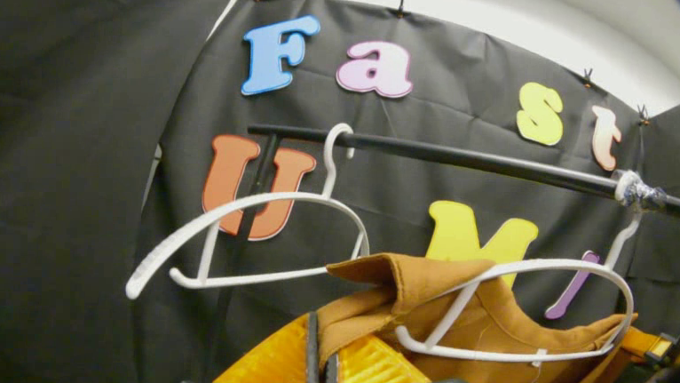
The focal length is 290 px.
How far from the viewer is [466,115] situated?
73.5 centimetres

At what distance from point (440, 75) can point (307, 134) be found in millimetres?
653

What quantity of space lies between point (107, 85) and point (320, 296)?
0.83 m

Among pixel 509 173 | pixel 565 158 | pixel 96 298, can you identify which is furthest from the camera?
pixel 565 158

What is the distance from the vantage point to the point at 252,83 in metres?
0.76

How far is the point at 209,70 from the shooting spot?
74.2cm

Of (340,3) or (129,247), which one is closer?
(129,247)

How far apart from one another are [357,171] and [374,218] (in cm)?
14.4

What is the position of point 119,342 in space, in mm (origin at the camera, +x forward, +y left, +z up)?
(582, 708, -566)

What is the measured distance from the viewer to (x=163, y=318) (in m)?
0.66

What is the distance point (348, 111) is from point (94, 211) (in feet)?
2.53

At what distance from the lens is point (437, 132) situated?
735 millimetres

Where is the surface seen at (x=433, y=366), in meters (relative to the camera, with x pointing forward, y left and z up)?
(0.151, -0.066, -0.135)

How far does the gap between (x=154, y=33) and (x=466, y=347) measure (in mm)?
969

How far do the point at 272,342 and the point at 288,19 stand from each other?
1.02m

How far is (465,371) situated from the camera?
0.15 metres

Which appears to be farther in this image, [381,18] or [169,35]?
[381,18]

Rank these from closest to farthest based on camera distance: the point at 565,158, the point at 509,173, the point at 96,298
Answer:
the point at 509,173
the point at 96,298
the point at 565,158

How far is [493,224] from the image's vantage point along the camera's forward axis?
2.224 ft

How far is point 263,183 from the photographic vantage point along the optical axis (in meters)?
0.35

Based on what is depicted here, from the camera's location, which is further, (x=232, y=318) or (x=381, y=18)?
(x=381, y=18)

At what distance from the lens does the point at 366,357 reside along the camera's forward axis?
0.307ft

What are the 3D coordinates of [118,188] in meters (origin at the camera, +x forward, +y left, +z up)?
(0.599, 0.598, 0.007)
